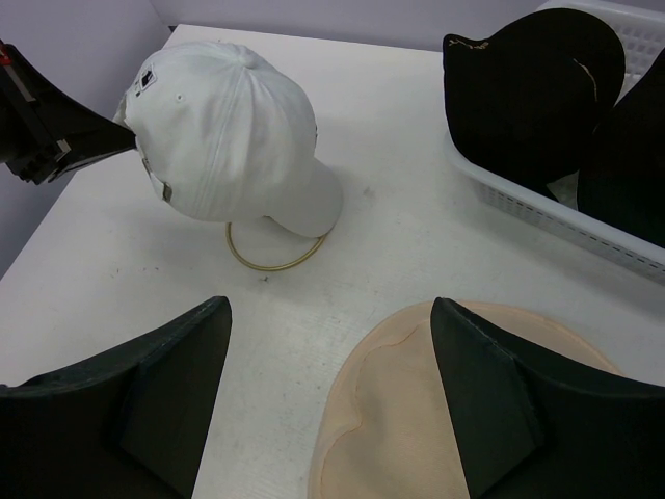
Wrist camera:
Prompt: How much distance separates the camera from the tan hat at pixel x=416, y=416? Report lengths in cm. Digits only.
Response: 18.4

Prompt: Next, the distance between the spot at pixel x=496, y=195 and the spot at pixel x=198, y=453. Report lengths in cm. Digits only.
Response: 40.6

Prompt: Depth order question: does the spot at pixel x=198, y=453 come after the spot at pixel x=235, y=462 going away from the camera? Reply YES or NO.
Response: NO

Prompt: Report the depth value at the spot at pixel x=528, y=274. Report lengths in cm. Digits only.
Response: 44.4

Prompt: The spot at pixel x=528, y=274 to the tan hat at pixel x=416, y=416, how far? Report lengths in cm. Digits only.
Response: 31.8

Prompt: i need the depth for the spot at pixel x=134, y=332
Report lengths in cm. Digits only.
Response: 51.6

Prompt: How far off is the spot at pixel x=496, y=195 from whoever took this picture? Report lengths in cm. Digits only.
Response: 44.0

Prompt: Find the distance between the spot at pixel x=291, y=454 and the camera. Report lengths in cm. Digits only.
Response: 41.6

